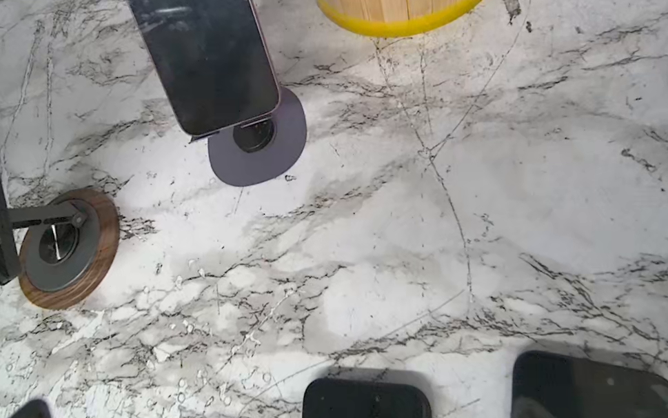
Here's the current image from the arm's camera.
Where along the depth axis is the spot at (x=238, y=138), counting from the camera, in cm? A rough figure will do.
36cm
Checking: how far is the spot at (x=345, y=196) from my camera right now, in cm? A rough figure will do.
33cm
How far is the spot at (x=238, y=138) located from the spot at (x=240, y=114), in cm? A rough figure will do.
7cm
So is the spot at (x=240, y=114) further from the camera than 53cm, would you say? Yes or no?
no
